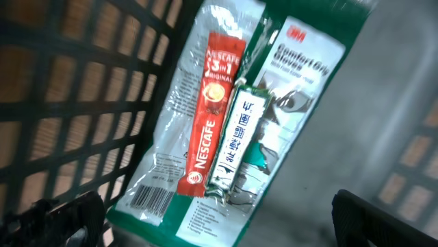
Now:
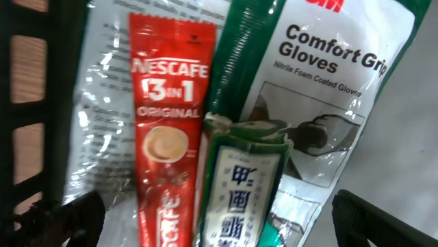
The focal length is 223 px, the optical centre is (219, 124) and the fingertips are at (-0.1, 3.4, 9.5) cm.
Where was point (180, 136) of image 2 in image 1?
[221, 89]
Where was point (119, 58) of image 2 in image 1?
[200, 50]
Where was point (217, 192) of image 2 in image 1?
[235, 112]
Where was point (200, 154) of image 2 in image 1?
[229, 98]
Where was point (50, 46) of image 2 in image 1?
[171, 41]
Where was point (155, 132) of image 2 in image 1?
[210, 85]
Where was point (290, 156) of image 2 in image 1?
[273, 107]
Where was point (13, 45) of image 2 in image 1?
[160, 37]
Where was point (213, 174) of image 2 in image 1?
[234, 103]
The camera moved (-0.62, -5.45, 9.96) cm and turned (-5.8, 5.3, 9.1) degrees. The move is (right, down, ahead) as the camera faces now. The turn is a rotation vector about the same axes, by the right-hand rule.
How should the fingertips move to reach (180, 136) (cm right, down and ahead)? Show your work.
Same point in image 1: (221, 89)
Lens distortion: small
With the camera's turn undone = (221, 89) rotated by (5.8, -5.3, -9.1) degrees = (193, 67)
Parallax in y = 67 - 136 = -69 px
Pixels from centre = 67 - 124 = -57 px
Depth = (focal length · move down - pixels from centre · move ahead) / parallax = (223 · (-5.45) - (-57) · 9.96) / (-69) = (-1215.35 - (-567.72)) / (-69) = -647.63 / (-69) = 9.4 cm
Right of the camera = (x - centre x) · depth / focal length = (180 - 219) · 9.4 / 223 = -1.6 cm
Down from the camera = (y - centre y) · depth / focal length = (136 - 124) · 9.4 / 223 = 0.5 cm
Offset = (right, down, depth) - fingertips = (-1.6, 0.5, 9.4) - (-0.1, 3.4, 9.5) = (-1.5, -2.9, -0.1) cm
Between the fingers? no
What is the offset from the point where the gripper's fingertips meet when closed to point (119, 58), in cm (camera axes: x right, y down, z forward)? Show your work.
Same point in image 1: (200, 50)
Lens distortion: small
With the camera's turn undone = (200, 50) rotated by (5.8, -5.3, -9.1) degrees = (164, 29)
Parallax in x = 164 - 119 = 45 px
Pixels from centre = 164 - 219 = -55 px
Depth = (focal length · move right - pixels from centre · move ahead) / parallax = (223 · (-0.62) - (-55) · 9.96) / 45 = (-138.26 - (-547.8)) / 45 = 409.54 / 45 = 9.1 cm
Right of the camera = (x - centre x) · depth / focal length = (119 - 219) · 9.1 / 223 = -4.1 cm
Down from the camera = (y - centre y) · depth / focal length = (58 - 124) · 9.1 / 223 = -2.7 cm
Offset = (right, down, depth) - fingertips = (-4.1, -2.7, 9.1) - (-0.1, 3.4, 9.5) = (-4.0, -6.1, -0.4) cm
Between the fingers? no
